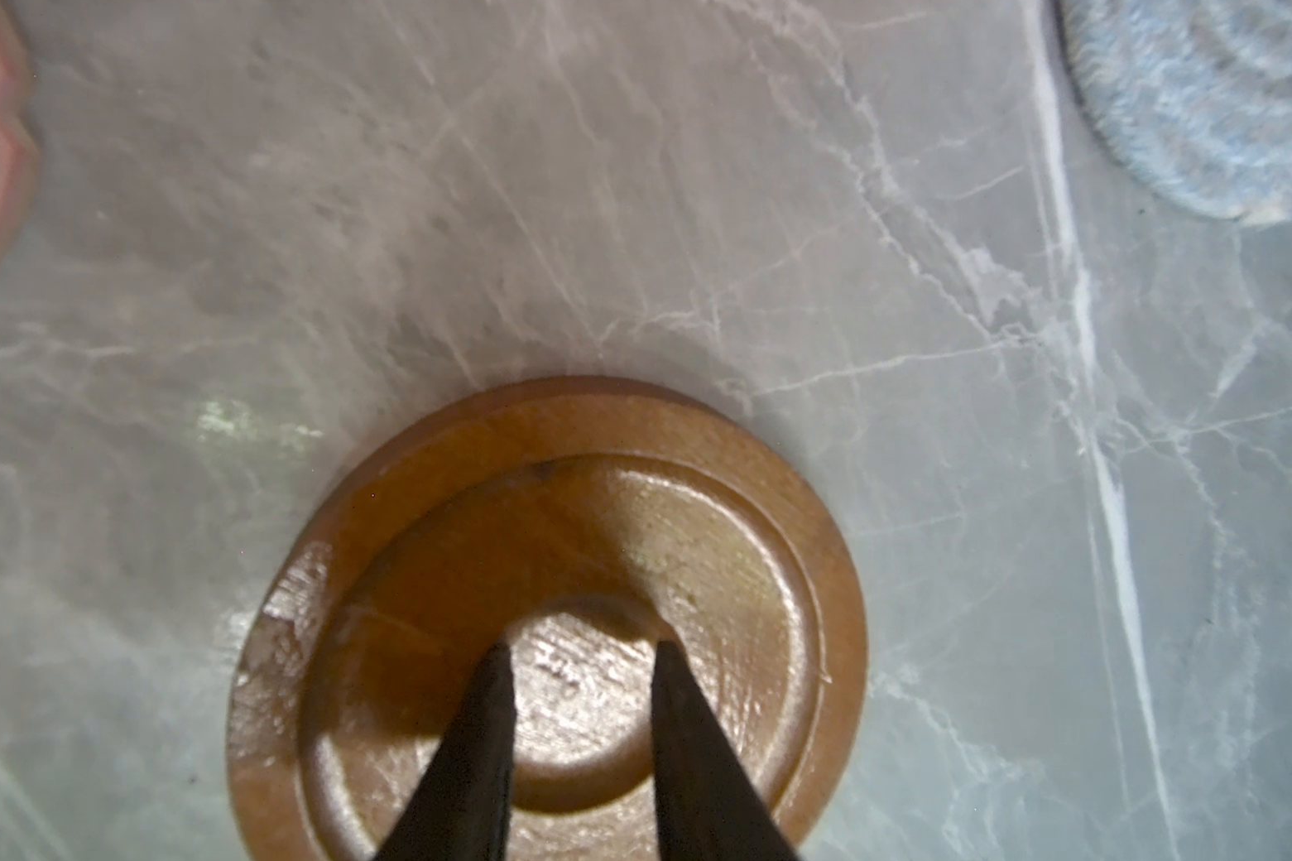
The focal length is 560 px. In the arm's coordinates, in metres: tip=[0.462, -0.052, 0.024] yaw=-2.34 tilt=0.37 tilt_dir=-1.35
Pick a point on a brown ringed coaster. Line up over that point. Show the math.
Brown ringed coaster: at (755, 559)
Spot straight below the gripper: (578, 678)
Gap right in the picture: about 0.031 m
Gap up in the picture: about 0.016 m
Picture right, in the arm's axes = (cos(yaw), sin(yaw)) = (cos(-2.34), sin(-2.34)) = (-0.696, -0.718)
Picture up, in the arm's axes = (-sin(yaw), cos(yaw)) = (0.718, -0.696)
Move = gap right * picture right + gap up * picture up = 0.031 * (-0.696, -0.718) + 0.016 * (0.718, -0.696) = (-0.010, -0.033) m
Target = tip + move = (0.462, -0.052) + (-0.010, -0.033) = (0.452, -0.085) m
Length of the move = sqrt((-0.010)^2 + (-0.033)^2) = 0.034 m
Lined up before moving (within 0.02 m)? 0.034 >= 0.02, so no
